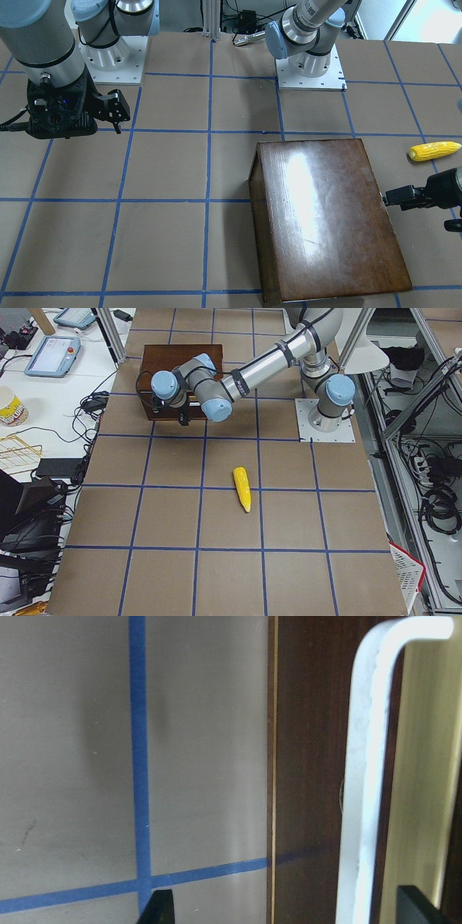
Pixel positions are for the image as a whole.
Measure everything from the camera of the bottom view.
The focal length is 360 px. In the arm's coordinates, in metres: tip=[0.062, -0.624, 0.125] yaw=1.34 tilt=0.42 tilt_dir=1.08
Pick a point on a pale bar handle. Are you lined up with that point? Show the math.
Pale bar handle: pixel (367, 787)
Where the gripper would land: (202, 806)
Offset right in the image ≈ 0.020 m
Offset up in the image ≈ 0.054 m
Image right, in the arm's axes = (cos(yaw), sin(yaw)) = (cos(1.34), sin(1.34)) = (0.229, 0.973)
Image up, in the arm's axes = (-sin(yaw), cos(yaw)) = (-0.973, 0.229)
Move = offset right × image right + offset up × image up = 0.020 × (0.229, 0.973) + 0.054 × (-0.973, 0.229) = (-0.048, 0.032) m
Target = tip + move = (0.062, -0.624) + (-0.048, 0.032) = (0.014, -0.592) m
Length of the move = √((-0.048)² + 0.032²) = 0.058 m
Lined up (within 0.02 m)? 0.058 ≥ 0.02, so no
